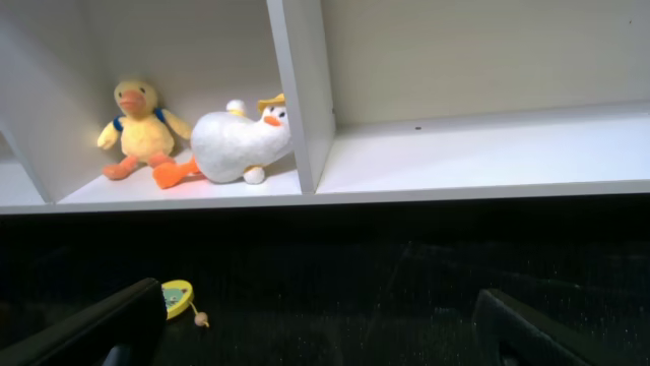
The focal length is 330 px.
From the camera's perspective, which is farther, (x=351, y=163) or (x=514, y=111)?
(x=514, y=111)

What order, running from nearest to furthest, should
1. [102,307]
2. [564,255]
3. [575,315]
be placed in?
[102,307], [575,315], [564,255]

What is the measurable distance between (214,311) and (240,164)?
0.148m

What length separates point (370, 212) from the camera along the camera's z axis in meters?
0.432

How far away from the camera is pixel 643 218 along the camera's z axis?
0.351 metres

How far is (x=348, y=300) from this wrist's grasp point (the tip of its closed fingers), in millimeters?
226

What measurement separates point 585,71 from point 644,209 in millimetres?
179

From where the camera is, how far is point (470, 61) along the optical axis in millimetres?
422

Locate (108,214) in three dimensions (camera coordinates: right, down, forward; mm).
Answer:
(-340, 44, 522)

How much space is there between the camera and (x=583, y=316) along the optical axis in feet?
0.859

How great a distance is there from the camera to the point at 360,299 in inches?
12.22

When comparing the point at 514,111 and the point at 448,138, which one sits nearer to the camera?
the point at 448,138

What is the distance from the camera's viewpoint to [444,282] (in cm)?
31.3

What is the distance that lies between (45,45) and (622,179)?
59.4 cm

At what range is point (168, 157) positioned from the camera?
0.428 m

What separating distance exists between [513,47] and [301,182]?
1.053 ft

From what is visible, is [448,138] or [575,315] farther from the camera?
[448,138]

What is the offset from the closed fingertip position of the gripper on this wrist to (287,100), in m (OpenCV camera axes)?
(-0.030, -0.103, 0.180)

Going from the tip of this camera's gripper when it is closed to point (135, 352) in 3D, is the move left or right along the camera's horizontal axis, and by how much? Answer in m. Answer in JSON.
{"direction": "left", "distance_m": 0.049}

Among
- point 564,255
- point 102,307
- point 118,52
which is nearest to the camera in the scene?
point 102,307

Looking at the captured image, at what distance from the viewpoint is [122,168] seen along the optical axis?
1.400 ft

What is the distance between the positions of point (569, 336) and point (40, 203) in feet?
1.620

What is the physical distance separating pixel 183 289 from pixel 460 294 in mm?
271

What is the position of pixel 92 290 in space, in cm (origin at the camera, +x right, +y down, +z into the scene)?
(-26.4, 11.9, 37.8)

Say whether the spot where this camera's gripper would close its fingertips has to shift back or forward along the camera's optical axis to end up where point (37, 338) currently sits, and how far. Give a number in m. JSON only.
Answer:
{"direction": "back", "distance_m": 0.037}

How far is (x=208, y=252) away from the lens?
1.337ft

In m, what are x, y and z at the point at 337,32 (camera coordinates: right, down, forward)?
(0.018, -0.195, 0.420)
